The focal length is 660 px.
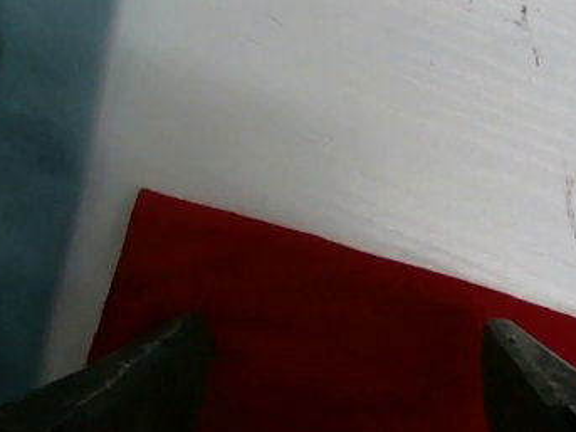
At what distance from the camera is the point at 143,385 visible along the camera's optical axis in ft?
0.372

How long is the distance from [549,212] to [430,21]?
56 millimetres

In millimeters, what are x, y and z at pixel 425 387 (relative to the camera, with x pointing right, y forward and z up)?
(33, 153, -41)

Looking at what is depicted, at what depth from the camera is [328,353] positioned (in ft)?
0.504

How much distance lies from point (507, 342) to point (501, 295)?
3.9 centimetres

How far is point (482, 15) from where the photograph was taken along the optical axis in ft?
0.534

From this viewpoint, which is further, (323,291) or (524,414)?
(323,291)

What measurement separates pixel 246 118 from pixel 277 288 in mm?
41

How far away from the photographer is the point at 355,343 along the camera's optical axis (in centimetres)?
15.4

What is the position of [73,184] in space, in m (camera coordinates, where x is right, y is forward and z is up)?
(-0.048, 0.155, 0.007)

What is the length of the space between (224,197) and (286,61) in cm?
3.6

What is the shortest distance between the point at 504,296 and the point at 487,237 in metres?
0.015

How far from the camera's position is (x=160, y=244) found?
156 mm

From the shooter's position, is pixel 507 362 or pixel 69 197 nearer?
pixel 507 362

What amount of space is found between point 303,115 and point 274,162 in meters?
0.013

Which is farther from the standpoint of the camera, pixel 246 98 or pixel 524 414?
pixel 246 98

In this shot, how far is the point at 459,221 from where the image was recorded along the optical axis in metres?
0.159

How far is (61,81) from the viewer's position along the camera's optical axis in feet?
0.496

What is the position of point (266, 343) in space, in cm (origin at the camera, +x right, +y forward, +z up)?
(-0.5, 15.3, -3.0)

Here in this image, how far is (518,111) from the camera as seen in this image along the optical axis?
0.529 feet

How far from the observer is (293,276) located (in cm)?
15.5
